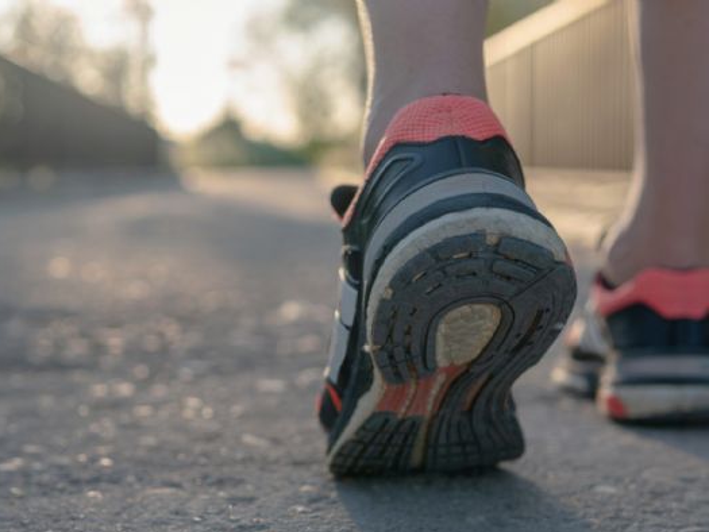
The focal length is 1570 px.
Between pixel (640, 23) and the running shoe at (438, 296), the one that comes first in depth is the running shoe at (438, 296).
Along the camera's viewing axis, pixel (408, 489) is 80 centimetres out.
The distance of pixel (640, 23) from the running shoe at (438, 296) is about 36 centimetres.
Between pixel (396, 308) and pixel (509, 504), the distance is 14 centimetres.
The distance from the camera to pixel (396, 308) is 71 centimetres.
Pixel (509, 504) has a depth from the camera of 78 centimetres.
